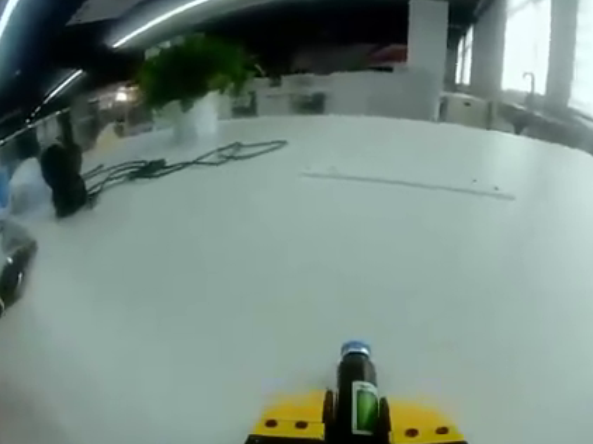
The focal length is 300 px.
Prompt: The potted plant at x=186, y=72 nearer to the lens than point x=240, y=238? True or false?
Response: false

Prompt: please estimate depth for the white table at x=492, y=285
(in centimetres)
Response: 18.2 cm

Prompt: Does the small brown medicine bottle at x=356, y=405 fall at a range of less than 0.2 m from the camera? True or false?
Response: true

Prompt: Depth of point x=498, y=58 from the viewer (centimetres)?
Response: 304.8 cm

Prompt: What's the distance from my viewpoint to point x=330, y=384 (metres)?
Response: 0.137 m

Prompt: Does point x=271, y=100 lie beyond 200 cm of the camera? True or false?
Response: true

